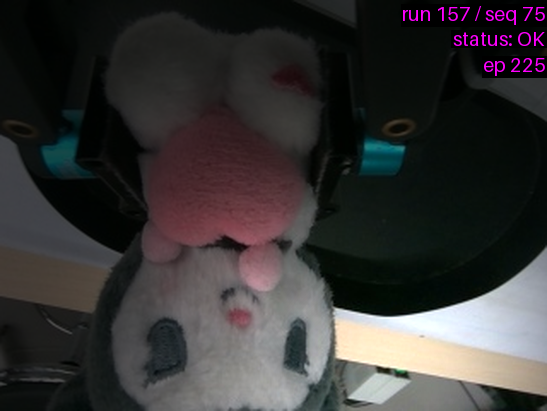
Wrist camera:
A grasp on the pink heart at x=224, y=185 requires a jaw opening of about 0.029 m.
